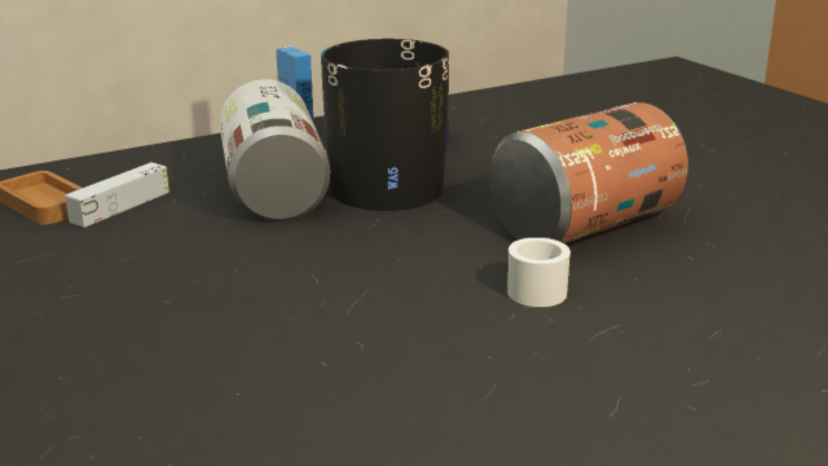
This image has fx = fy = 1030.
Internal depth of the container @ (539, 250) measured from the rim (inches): 1
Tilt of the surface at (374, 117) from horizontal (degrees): 89
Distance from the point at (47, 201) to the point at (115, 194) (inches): 2
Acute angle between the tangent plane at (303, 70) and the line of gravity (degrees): 0
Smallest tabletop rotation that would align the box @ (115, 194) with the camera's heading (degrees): 35
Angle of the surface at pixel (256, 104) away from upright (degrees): 75
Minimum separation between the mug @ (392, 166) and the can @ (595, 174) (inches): 2
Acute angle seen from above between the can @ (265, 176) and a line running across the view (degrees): 77
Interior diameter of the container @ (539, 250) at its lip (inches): 1
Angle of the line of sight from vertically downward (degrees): 66
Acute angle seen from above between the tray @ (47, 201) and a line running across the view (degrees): 44
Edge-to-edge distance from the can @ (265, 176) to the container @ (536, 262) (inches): 6
